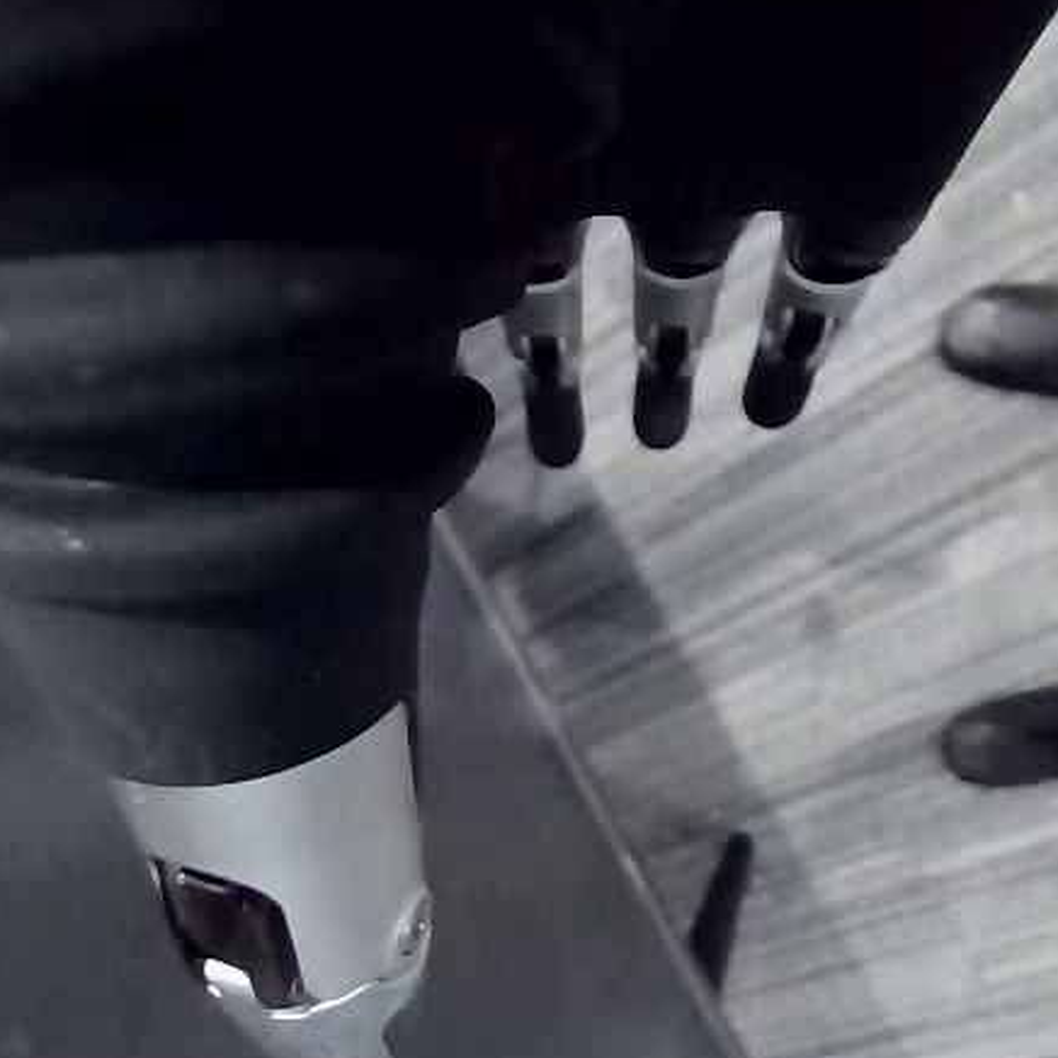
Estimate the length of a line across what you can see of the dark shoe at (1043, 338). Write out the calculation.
Actual size ≈ 7.0 cm
Endpoints: (1042, 393), (1045, 284)
Apparent size = √((1045 - 1042)² + (393 - 284)²) = 109 px
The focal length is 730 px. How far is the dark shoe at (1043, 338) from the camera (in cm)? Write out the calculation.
Depth = focal length · actual size / apparent size = 730 · 7.0 / 109 = 46.9 cm
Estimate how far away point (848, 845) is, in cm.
59.2
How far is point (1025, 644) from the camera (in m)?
0.527
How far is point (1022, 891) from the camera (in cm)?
55.6
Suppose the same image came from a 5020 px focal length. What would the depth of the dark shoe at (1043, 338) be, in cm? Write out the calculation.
Depth = focal length · actual size / apparent size = 5020 · 7.0 / 109 = 322.4 cm
